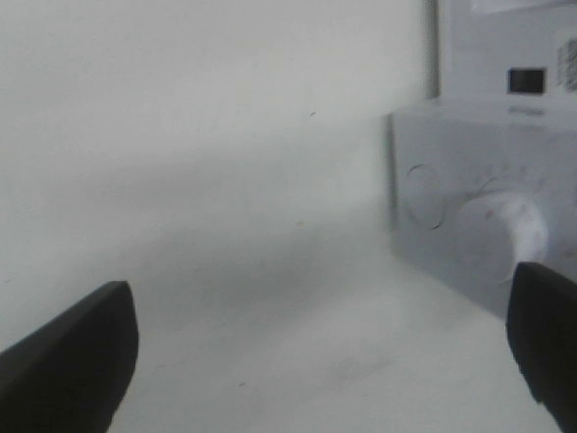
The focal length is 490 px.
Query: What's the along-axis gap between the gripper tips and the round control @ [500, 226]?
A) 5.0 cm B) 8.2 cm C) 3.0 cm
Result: B) 8.2 cm
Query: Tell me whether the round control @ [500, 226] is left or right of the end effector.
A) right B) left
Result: A) right
